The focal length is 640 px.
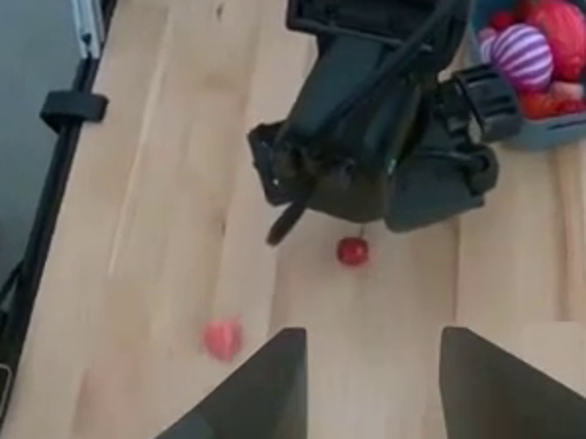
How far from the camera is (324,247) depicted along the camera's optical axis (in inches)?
19.54

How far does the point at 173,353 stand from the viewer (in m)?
0.483

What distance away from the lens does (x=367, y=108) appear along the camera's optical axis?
0.957ft

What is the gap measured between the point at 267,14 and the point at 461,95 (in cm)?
25.4

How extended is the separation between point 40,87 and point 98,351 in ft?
4.727

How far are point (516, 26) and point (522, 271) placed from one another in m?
0.188

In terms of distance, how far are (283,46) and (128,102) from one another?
151 millimetres

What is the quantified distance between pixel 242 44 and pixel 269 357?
21.05 inches

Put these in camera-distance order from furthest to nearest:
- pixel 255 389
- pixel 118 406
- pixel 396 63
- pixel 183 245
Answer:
pixel 183 245 → pixel 118 406 → pixel 396 63 → pixel 255 389

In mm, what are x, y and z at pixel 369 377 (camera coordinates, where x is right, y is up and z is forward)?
(56, -114, 451)

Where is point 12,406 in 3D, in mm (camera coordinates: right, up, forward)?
(-214, -144, 489)

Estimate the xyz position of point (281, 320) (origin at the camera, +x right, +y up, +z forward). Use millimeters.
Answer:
(-8, -77, 479)

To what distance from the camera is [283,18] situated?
59.5 centimetres

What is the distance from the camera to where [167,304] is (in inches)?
19.70

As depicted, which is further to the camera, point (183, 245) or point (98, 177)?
point (98, 177)

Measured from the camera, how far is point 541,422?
68 mm

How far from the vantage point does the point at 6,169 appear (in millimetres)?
1663

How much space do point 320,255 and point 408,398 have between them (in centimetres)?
12.8

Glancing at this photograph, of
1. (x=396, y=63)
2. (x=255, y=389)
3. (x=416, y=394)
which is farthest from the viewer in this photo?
(x=416, y=394)

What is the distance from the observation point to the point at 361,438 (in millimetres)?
435

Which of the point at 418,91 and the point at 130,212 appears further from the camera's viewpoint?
the point at 130,212

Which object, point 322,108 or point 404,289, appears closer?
point 322,108

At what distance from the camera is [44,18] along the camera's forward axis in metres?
1.859
